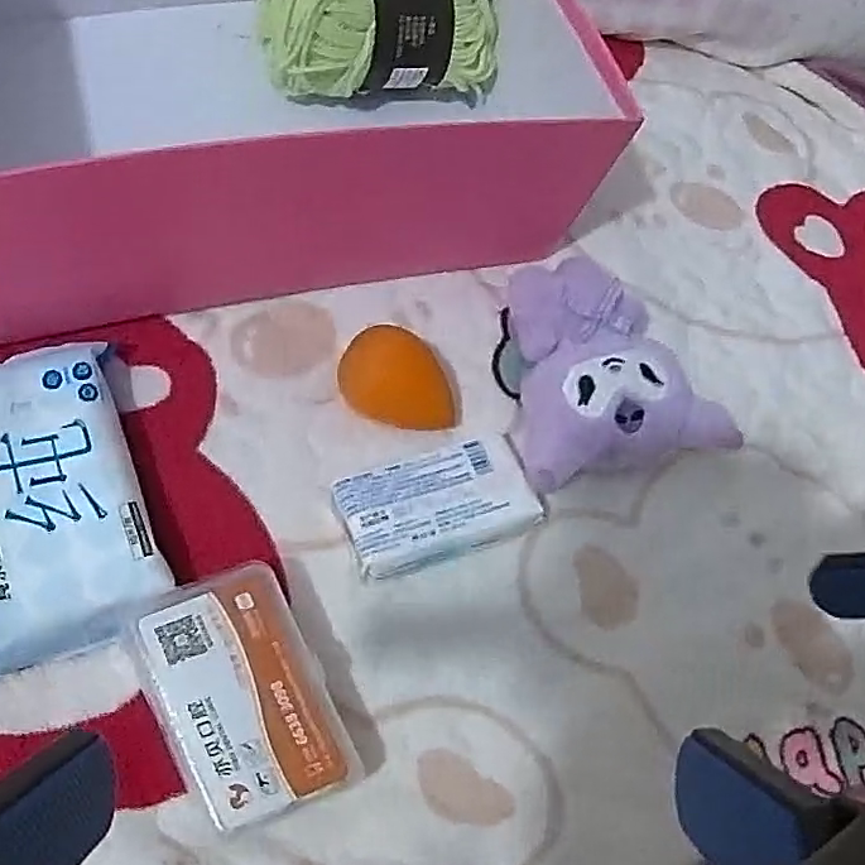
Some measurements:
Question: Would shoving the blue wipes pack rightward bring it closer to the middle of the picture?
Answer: yes

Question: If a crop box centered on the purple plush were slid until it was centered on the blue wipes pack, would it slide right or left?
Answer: left

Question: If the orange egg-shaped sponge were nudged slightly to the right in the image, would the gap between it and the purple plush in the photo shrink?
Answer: yes

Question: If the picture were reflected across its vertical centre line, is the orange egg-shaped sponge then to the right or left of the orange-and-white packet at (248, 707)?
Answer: left

